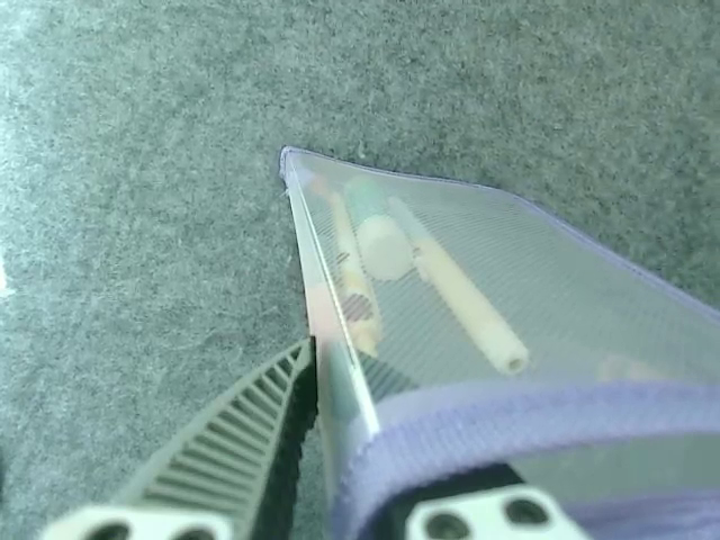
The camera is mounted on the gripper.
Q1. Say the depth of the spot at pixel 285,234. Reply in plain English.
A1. The picture puts the spot at pixel 285,234 at a depth of 0.244 meters.

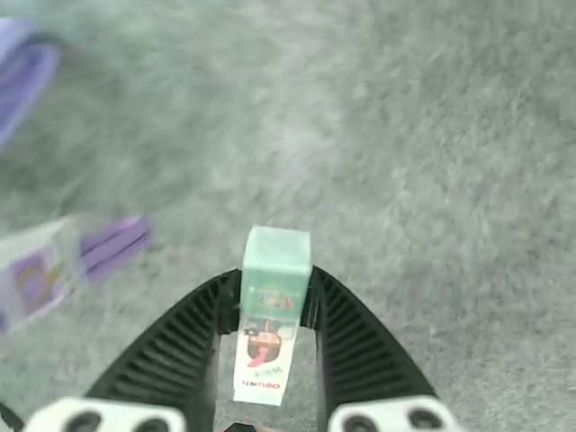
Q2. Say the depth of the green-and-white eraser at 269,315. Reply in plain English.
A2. The picture puts the green-and-white eraser at 269,315 at a depth of 0.125 meters.

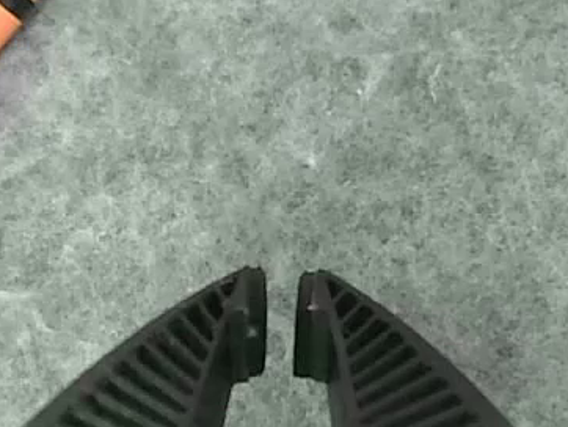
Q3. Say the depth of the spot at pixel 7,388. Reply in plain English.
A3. The picture puts the spot at pixel 7,388 at a depth of 0.159 meters.

